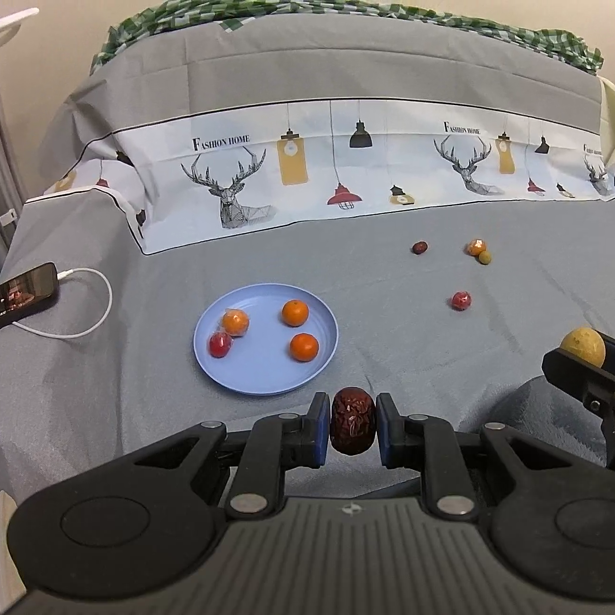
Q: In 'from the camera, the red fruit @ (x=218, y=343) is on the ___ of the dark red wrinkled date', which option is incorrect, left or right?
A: right
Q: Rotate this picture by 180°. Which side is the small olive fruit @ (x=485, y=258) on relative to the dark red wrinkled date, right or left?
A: left
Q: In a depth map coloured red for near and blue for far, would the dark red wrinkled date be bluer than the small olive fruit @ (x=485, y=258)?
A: no
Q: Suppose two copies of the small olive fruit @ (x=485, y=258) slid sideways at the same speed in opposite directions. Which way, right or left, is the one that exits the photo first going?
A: right
